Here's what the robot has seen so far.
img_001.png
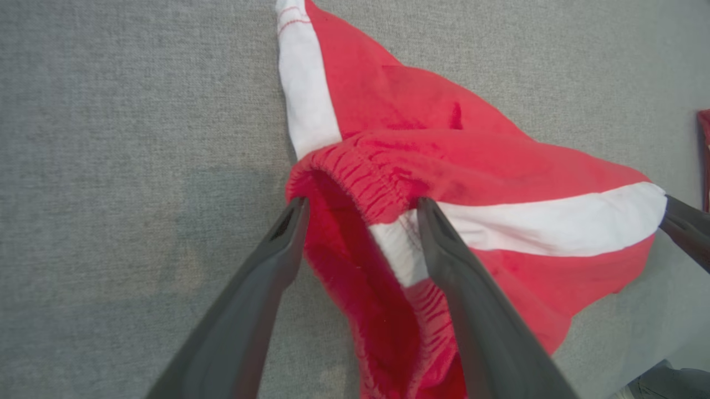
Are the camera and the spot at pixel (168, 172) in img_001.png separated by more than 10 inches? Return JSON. {"answer": false}
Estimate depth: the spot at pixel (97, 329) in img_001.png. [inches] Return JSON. {"answer_in": 4.3}
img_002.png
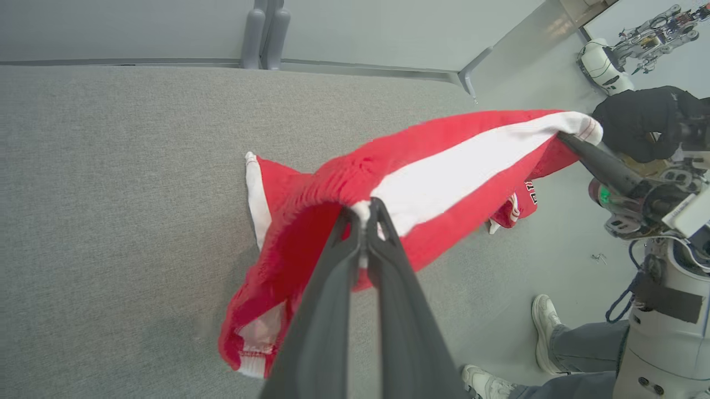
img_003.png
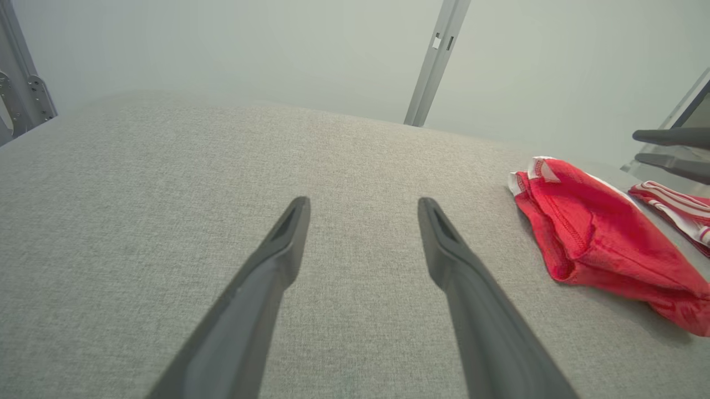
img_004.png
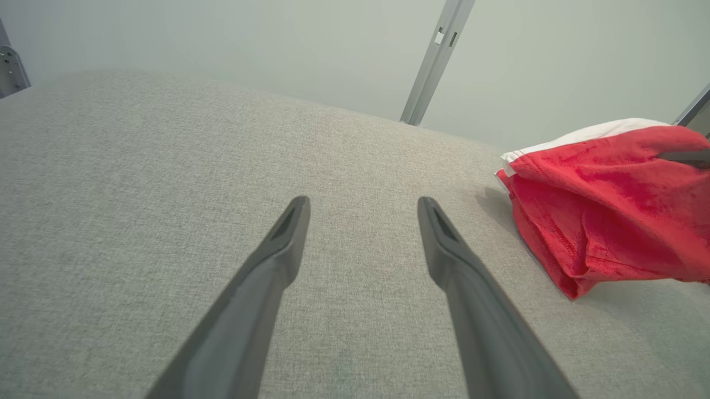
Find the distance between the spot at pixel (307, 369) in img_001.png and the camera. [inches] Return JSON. {"answer_in": 5.4}
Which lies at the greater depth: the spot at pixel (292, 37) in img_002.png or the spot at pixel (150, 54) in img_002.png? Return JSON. {"answer": "spot at pixel (292, 37) in img_002.png"}
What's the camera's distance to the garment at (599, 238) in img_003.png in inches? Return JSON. {"answer_in": 8.8}
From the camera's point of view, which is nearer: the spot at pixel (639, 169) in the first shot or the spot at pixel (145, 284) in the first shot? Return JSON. {"answer": "spot at pixel (145, 284) in the first shot"}
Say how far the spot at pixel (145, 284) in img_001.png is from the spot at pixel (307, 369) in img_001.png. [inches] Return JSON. {"answer_in": 3.4}
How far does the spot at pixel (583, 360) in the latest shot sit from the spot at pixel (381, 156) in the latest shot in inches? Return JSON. {"answer_in": 9.6}
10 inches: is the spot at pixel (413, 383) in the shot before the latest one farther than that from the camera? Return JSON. {"answer": false}
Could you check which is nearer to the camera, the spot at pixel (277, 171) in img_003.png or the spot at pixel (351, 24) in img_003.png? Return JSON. {"answer": "spot at pixel (277, 171) in img_003.png"}
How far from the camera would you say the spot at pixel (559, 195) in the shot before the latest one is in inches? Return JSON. {"answer_in": 10.7}
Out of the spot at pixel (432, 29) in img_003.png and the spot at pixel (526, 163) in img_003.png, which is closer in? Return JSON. {"answer": "spot at pixel (526, 163) in img_003.png"}
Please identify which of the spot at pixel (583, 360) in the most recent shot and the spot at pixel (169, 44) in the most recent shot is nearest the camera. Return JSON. {"answer": "spot at pixel (583, 360) in the most recent shot"}
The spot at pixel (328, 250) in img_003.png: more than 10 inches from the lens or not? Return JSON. {"answer": false}
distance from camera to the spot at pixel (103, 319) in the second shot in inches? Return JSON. {"answer_in": 8.5}
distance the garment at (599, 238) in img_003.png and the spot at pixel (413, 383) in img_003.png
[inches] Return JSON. {"answer_in": 7.9}
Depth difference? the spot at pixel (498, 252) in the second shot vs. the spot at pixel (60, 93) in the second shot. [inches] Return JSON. {"answer_in": 8.9}
